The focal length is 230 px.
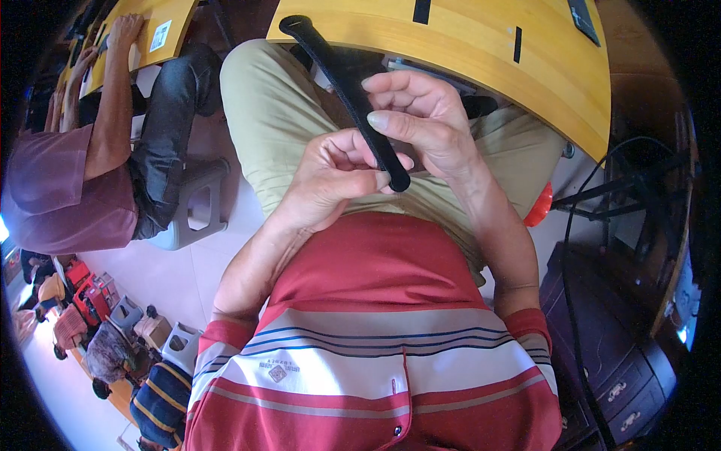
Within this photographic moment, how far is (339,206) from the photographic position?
0.255 m

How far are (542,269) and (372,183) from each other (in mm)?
1239

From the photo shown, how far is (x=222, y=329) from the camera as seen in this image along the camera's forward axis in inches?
10.09

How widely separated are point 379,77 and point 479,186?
0.147m

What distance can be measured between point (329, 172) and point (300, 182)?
34 millimetres

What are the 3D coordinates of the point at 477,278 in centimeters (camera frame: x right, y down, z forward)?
(20.7, 8.3, 34.7)

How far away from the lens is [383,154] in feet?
0.636

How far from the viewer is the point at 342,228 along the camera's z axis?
0.999 ft

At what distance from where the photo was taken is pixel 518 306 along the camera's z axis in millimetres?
263

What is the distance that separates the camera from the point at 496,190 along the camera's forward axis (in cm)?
21.8

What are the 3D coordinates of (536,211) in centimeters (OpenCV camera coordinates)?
(77.0, -7.8, 75.9)

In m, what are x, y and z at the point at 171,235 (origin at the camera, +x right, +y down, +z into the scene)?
(-0.580, 0.019, 0.559)

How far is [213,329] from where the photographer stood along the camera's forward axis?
0.254 metres

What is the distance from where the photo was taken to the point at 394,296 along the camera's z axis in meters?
0.225

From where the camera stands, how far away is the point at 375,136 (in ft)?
0.615
